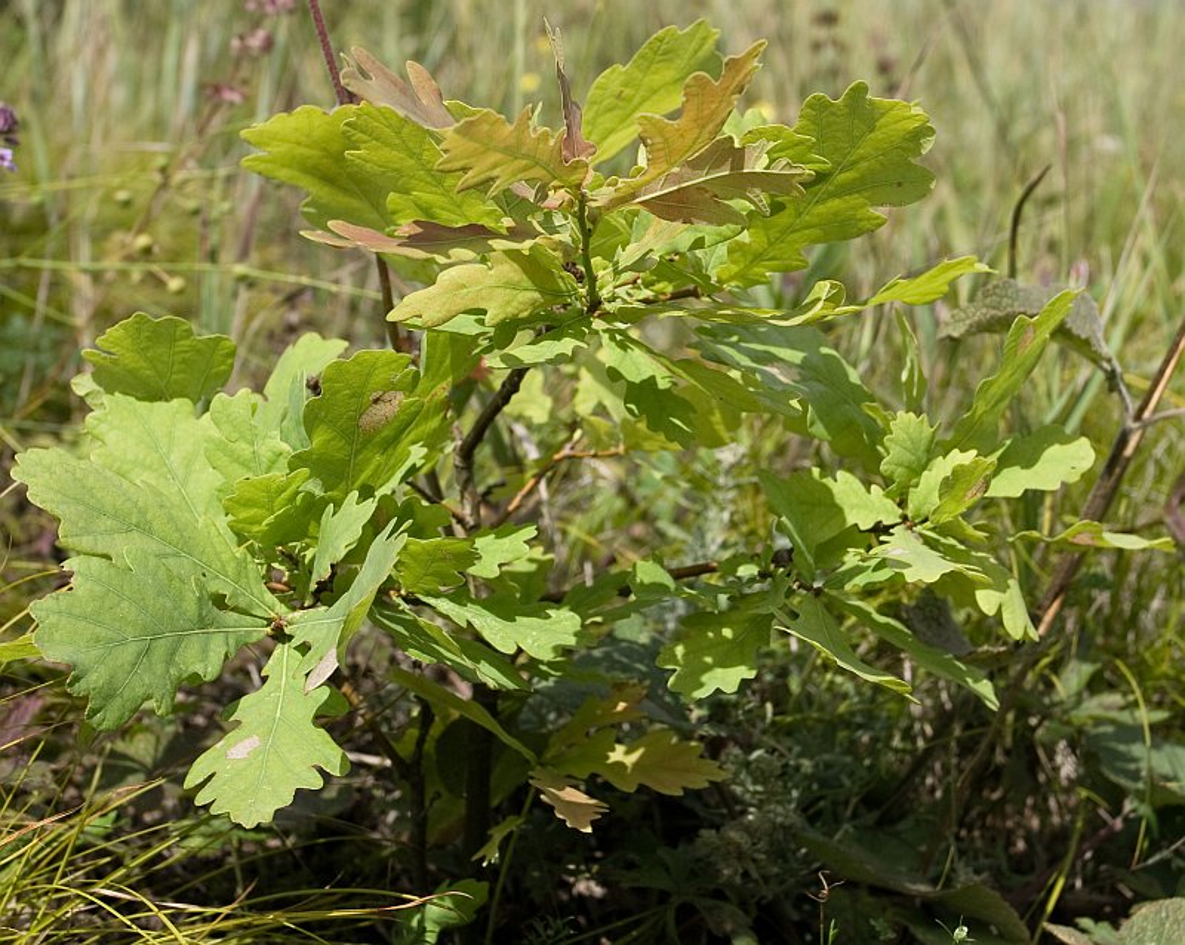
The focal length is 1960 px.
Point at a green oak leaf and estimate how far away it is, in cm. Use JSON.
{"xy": [147, 498], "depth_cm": 74.7}
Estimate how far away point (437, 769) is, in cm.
91.4
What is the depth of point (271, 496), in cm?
74.5
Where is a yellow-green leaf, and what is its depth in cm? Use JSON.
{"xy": [489, 291], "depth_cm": 71.7}
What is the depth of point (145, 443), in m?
0.807
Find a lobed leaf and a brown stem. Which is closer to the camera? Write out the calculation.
Lobed leaf: at (137, 633), depth ≈ 70.5 cm
Brown stem: at (419, 799), depth ≈ 88.5 cm
Comparison: 70.5 < 88.5
Answer: lobed leaf
